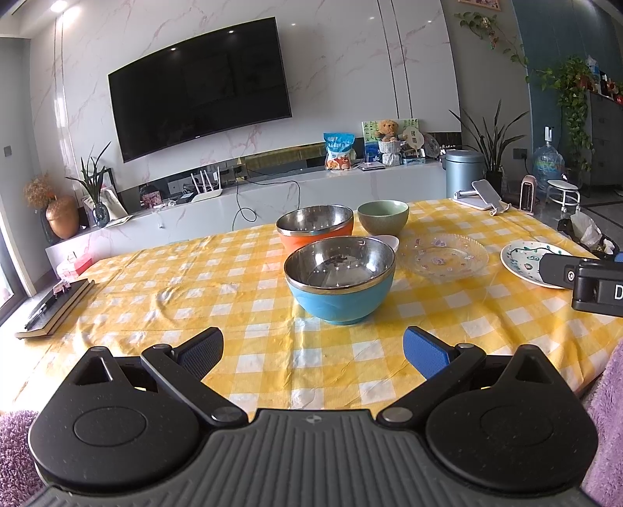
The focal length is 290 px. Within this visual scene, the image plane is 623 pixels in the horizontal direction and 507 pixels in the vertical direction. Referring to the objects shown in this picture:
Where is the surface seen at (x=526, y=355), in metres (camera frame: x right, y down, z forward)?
(0.075, 0.033, 0.078)

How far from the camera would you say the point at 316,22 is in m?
1.40

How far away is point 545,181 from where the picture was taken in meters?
1.62

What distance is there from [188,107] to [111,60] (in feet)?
2.86

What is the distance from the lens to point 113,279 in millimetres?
563

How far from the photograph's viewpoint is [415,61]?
1527 millimetres

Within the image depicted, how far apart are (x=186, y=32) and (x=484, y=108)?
7.115ft

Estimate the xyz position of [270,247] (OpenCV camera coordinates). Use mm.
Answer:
(-82, -26, 571)

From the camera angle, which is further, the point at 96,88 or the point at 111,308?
the point at 96,88

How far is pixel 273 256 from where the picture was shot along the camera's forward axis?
0.53 metres

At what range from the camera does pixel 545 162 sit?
5.335 ft

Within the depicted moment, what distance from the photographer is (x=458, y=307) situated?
12.59 inches

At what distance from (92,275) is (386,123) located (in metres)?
1.72

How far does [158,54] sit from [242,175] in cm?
106.4

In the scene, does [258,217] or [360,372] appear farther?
[258,217]

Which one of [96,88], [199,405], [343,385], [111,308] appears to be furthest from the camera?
[96,88]

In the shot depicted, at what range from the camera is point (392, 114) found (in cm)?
169.9
